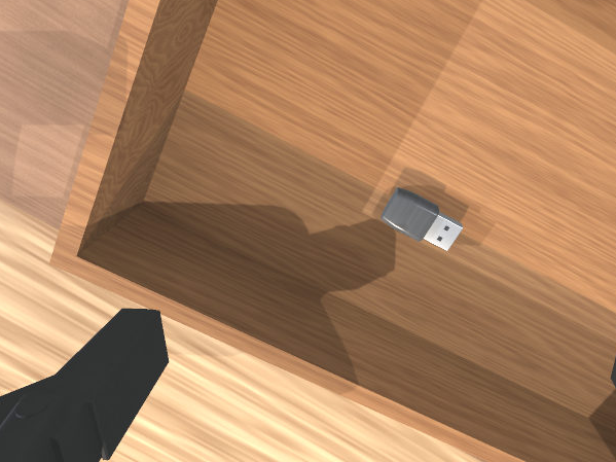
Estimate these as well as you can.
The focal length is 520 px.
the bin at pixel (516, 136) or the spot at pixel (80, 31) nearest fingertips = the bin
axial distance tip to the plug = 4 inches
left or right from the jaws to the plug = right
